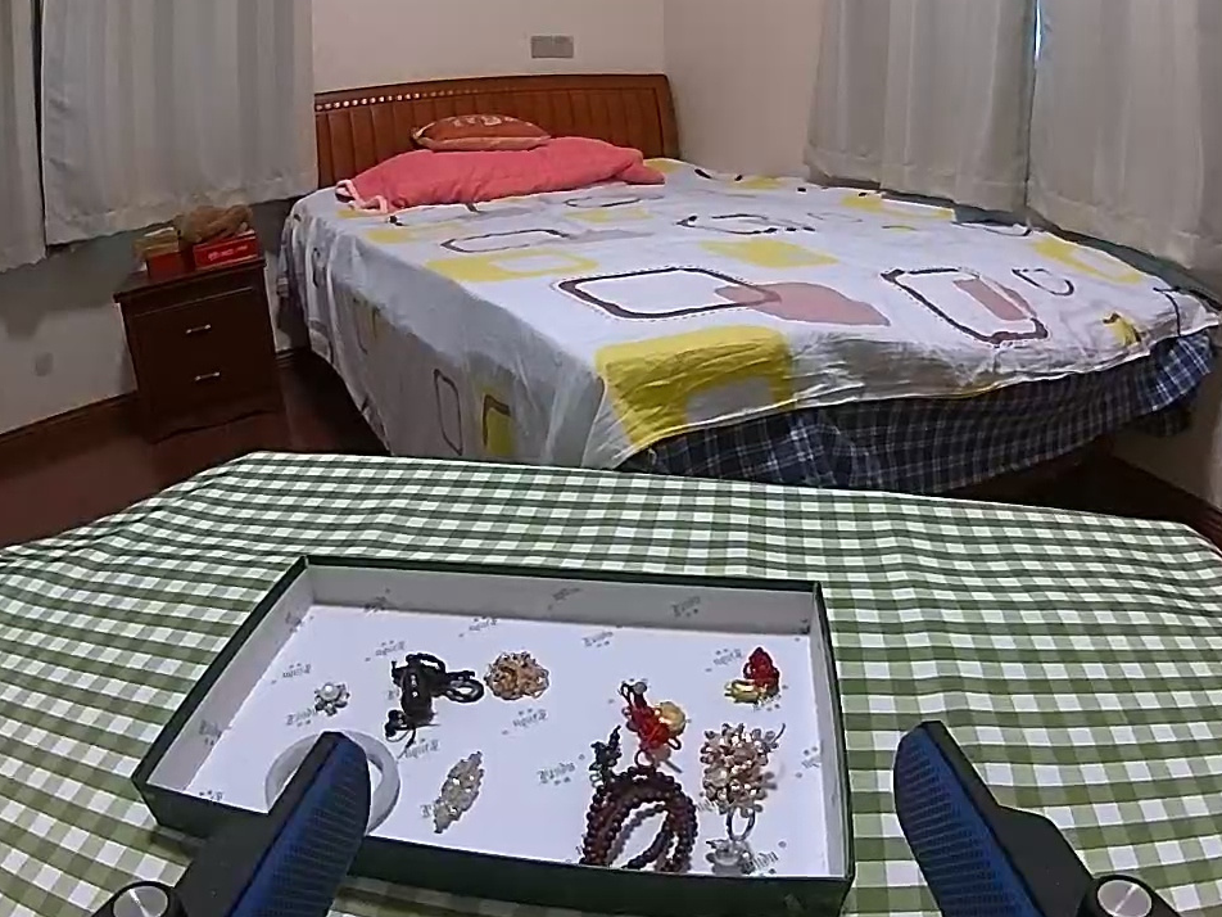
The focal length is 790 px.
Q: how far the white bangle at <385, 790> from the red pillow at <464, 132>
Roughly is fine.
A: about 88 inches
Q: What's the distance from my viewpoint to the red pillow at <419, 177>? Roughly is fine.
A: about 80 inches
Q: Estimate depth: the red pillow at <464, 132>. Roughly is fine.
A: about 83 inches
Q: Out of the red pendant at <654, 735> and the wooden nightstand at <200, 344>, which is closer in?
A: the red pendant
